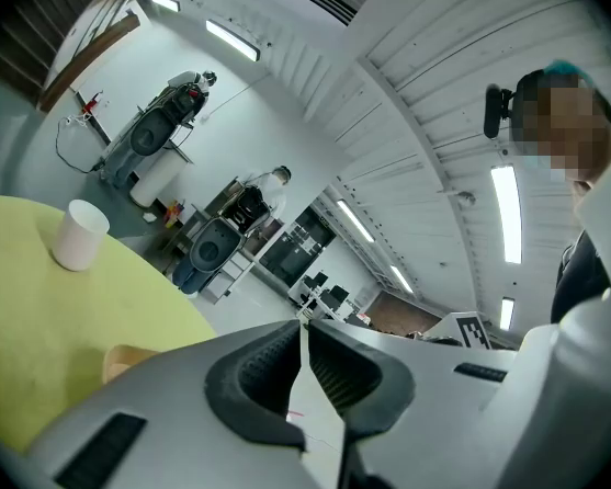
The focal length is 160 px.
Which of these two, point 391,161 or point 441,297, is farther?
point 441,297

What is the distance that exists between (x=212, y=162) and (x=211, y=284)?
145.1 centimetres

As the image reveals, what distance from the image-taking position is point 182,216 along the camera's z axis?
1.69 meters

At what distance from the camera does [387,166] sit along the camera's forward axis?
2.02m

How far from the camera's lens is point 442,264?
8.824 feet

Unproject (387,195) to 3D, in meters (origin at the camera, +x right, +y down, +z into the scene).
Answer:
(1.344, -0.794, 2.500)

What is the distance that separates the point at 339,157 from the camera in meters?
2.36

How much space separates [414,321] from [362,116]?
5157mm

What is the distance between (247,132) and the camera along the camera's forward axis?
1850 mm

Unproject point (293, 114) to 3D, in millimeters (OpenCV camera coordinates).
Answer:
(-165, -1875, 2024)

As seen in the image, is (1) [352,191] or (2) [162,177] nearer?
(2) [162,177]

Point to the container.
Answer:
[125, 361]

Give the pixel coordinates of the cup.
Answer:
[81,234]

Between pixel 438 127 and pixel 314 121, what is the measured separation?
168.3 cm

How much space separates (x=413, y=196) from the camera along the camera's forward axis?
2.12m

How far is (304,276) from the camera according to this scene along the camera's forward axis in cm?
443.2

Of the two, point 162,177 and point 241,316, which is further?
point 241,316

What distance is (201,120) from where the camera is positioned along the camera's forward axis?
160.9 centimetres

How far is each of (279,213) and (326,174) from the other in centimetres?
117.7
